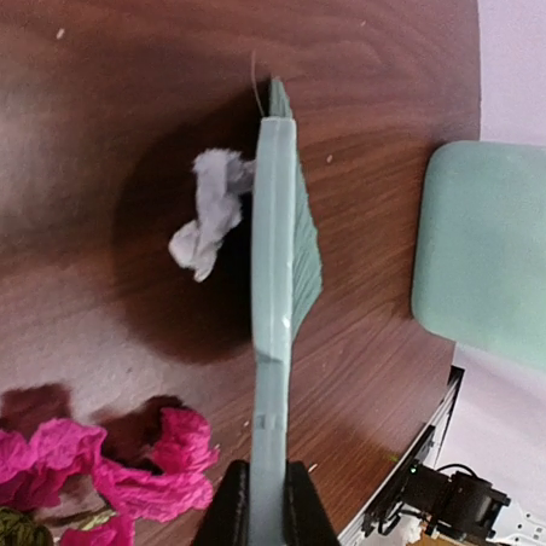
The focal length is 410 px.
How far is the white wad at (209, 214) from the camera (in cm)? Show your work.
Physical span: about 4.9 cm
Edges: (193, 272), (229, 150)
Span in the image = sqrt((229 - 193)^2 + (272 - 150)^2) = 127 px
Depth = focal length * physical span / span in the image = 410 * 4.9 / 127 = 15.8 cm
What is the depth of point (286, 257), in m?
0.098
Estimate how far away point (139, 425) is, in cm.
15.4
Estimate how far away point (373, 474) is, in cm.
41.2
